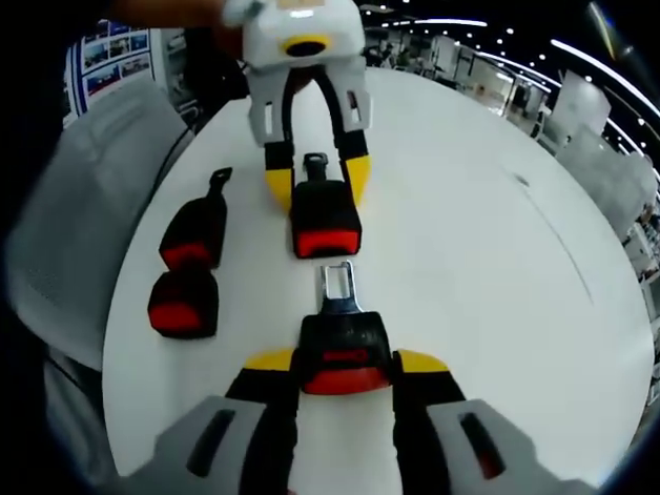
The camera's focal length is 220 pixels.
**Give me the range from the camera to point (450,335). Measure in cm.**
13.4cm

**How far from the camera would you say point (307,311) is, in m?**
0.147m

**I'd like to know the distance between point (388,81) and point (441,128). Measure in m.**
0.625m

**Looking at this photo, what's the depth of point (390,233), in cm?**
19.2cm

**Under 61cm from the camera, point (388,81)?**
nope

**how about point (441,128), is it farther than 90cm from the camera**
nope

